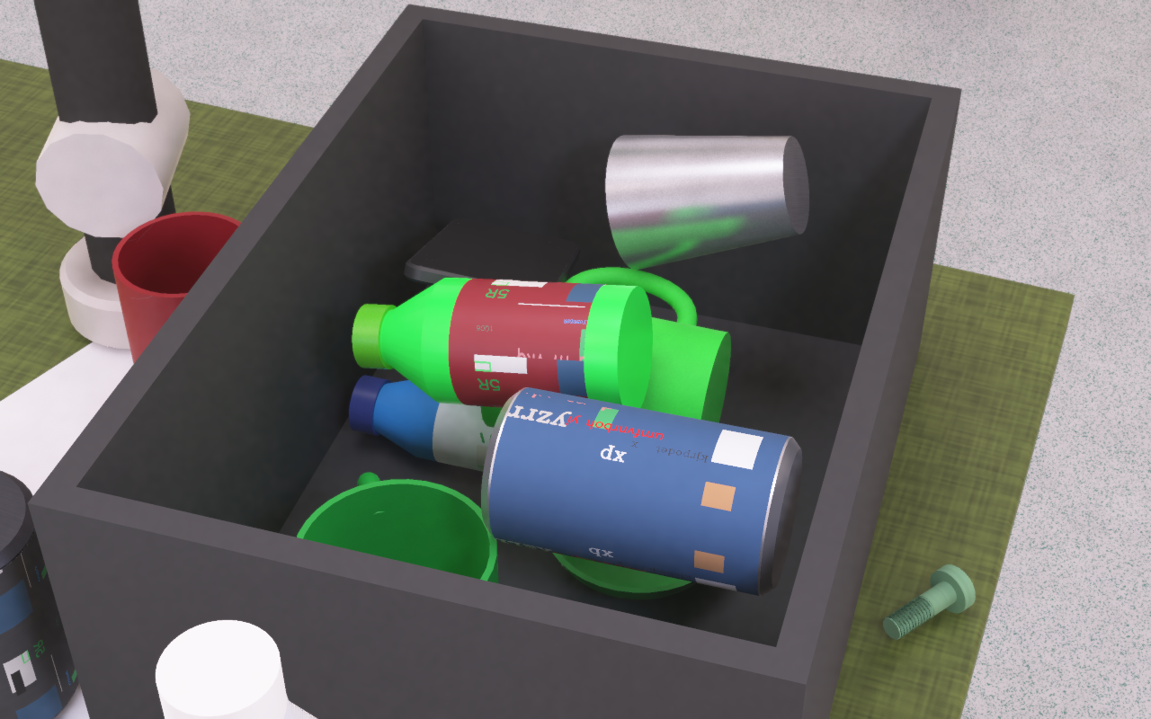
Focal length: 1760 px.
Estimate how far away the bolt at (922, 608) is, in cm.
88.9
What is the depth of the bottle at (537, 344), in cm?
81.0
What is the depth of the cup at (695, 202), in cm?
87.1
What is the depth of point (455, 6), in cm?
256.7
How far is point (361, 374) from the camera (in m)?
0.962
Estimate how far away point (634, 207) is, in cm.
86.1
